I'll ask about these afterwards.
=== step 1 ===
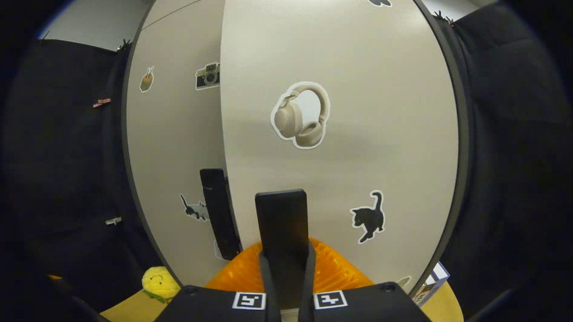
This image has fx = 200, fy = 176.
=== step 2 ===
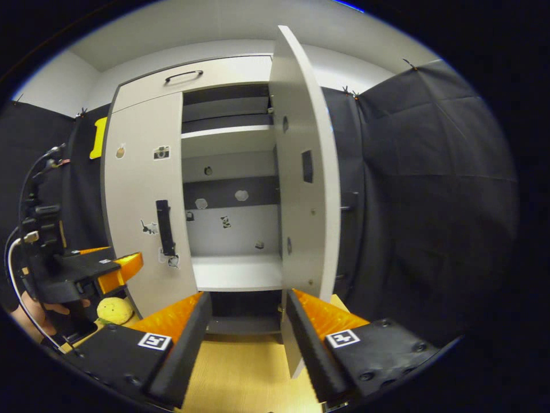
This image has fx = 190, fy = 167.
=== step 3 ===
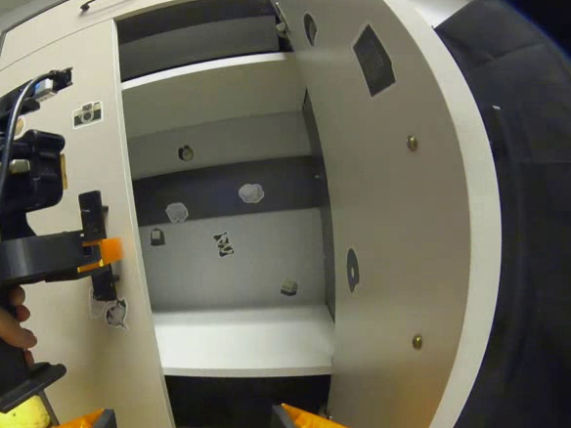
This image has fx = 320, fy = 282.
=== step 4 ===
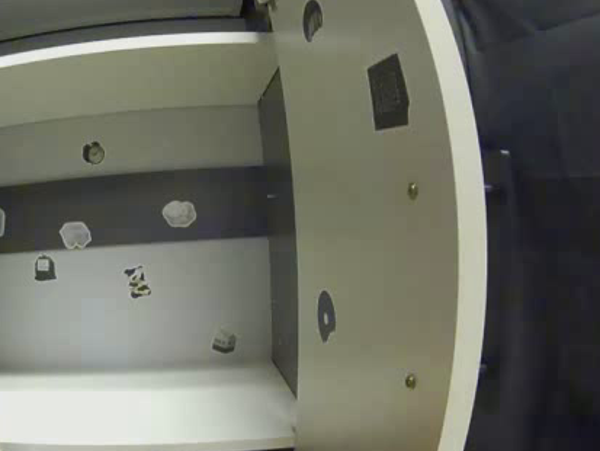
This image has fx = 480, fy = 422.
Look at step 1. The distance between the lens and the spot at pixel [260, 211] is 11.2cm.
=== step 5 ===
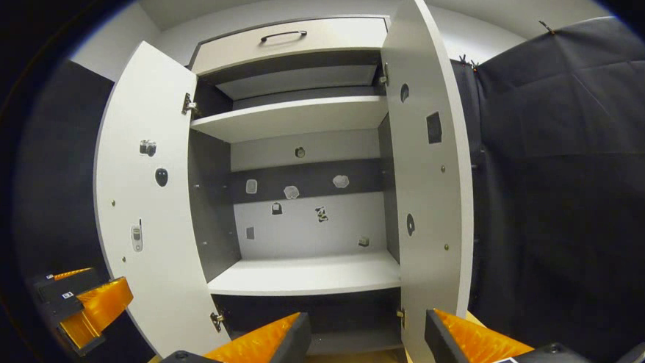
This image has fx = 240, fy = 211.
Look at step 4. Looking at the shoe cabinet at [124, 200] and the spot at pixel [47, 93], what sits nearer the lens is the spot at pixel [47, 93].
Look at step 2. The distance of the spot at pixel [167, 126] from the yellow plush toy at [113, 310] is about 89.6cm.
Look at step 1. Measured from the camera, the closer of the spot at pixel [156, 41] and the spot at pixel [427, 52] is the spot at pixel [427, 52].
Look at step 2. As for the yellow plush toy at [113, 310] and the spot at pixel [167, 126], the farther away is the yellow plush toy at [113, 310].
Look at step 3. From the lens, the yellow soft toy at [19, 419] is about 39.2cm away.
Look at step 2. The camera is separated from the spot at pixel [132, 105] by 33.2cm.
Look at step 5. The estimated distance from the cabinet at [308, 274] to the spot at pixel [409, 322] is 30.0cm.
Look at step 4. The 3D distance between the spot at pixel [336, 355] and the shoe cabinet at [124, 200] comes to 48.2cm.
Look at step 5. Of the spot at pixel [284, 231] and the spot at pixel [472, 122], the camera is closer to the spot at pixel [284, 231].
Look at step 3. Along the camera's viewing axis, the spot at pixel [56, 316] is 34.5cm out.
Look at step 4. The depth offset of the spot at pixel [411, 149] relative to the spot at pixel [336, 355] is -10.8cm.
